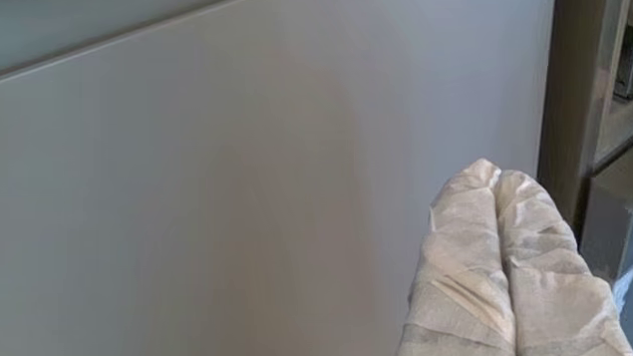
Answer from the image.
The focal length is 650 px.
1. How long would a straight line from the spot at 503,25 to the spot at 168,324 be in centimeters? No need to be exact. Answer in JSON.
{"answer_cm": 32}
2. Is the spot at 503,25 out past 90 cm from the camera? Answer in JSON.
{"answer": false}
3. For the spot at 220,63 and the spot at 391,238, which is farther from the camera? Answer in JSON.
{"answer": "spot at 391,238"}
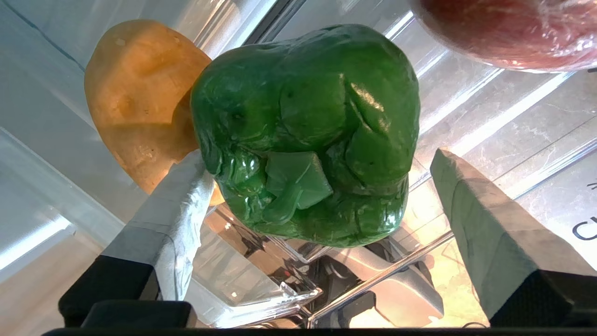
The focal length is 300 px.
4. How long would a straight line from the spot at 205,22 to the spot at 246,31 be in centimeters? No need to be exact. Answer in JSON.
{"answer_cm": 3}
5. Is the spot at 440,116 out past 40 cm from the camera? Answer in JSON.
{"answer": true}
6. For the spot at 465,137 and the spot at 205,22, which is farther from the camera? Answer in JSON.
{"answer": "spot at 465,137"}
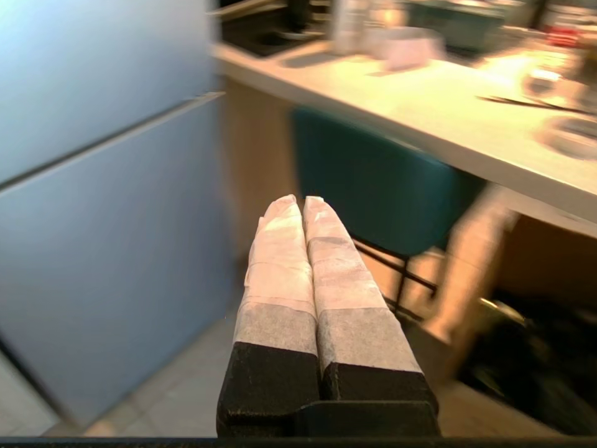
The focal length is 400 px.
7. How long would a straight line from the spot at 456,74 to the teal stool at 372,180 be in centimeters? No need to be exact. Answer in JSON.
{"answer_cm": 31}
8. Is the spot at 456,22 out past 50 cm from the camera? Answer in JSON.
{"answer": true}
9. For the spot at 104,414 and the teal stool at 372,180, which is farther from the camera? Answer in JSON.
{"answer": "spot at 104,414"}
